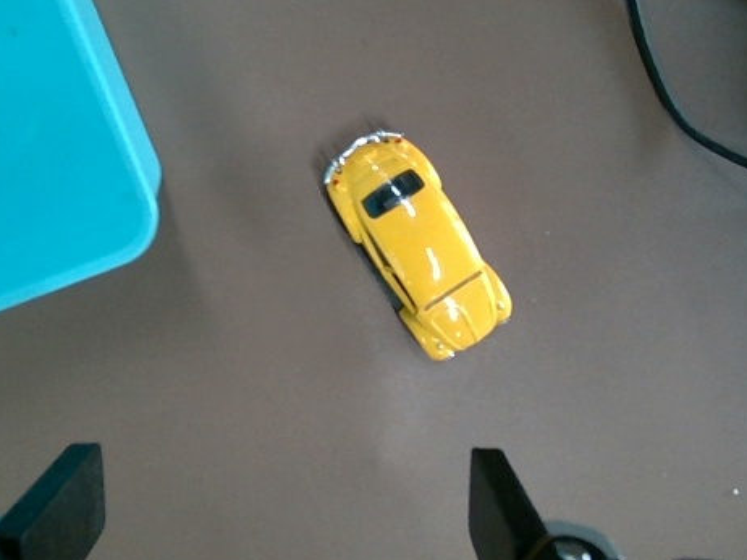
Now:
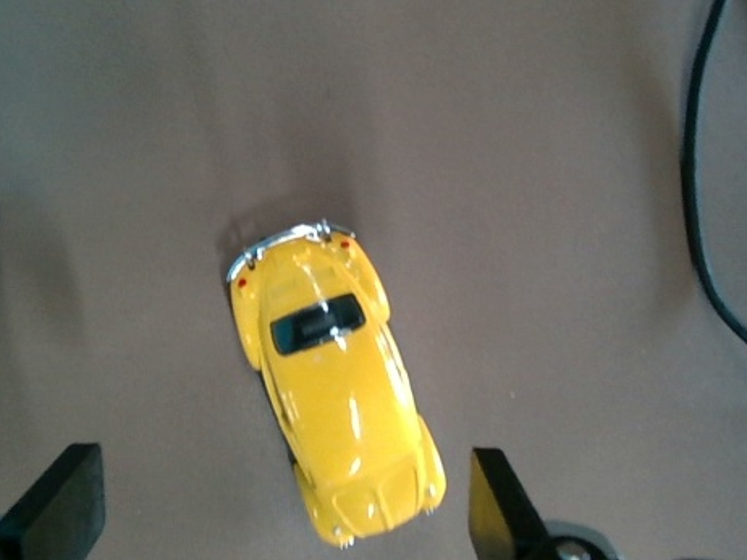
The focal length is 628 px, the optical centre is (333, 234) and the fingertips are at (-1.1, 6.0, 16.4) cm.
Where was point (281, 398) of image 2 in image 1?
[380, 251]
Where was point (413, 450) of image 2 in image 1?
[479, 271]
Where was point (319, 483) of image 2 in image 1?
[419, 306]
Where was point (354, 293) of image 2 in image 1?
[412, 169]
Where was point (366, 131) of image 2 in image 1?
[395, 62]
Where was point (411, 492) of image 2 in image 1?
[486, 307]
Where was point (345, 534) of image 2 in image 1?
[447, 349]
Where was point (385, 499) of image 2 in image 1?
[469, 314]
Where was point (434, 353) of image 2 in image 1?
[480, 211]
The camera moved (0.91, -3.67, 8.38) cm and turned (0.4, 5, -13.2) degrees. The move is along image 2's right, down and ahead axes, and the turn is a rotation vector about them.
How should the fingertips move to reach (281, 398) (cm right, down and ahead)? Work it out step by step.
In image 1: (380, 251)
Lens distortion: small
Without the rotation = (380, 251) rotated by (-0.4, -5, 13.2) degrees = (320, 259)
Parallax in y = 259 − 398 = -139 px
Pixels from centre = 259 − 234 = 25 px
Depth = (focal length × move down − pixels from centre × move ahead) / parallax = (628 × (-3.67) − 25 × 8.38) / (-139) = (-2304.76 − 209.5) / (-139) = -2514.26 / (-139) = 18.1 cm
Right of the camera = (x − centre x) × depth / focal length = (281 − 333) × 18.1 / 628 = -1.5 cm
Down from the camera = (y − centre y) × depth / focal length = (398 − 234) × 18.1 / 628 = 4.7 cm
Offset = (right, down, depth) − fingertips = (-1.5, 4.7, 18.1) − (-1.1, 6.0, 16.4) = (-0.4, -1.3, 1.7) cm
Is that point where the fingertips would close? no
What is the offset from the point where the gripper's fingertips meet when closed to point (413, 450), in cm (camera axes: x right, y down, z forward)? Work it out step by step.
In image 1: (479, 271)
Lens distortion: small
Without the rotation = (479, 271) rotated by (-0.4, -5, 13.2) degrees = (410, 300)
Parallax in y = 300 − 450 = -150 px
Pixels from centre = 300 − 234 = 66 px
Depth = (focal length × move down − pixels from centre × move ahead) / parallax = (628 × (-3.67) − 66 × 8.38) / (-150) = (-2304.76 − 553.08) / (-150) = -2857.84 / (-150) = 19.1 cm
Right of the camera = (x − centre x) × depth / focal length = (413 − 333) × 19.1 / 628 = 2.4 cm
Down from the camera = (y − centre y) × depth / focal length = (450 − 234) × 19.1 / 628 = 6.6 cm
Offset = (right, down, depth) − fingertips = (2.4, 6.6, 19.1) − (-1.1, 6.0, 16.4) = (3.5, 0.6, 2.7) cm
Is that point where the fingertips would close? no
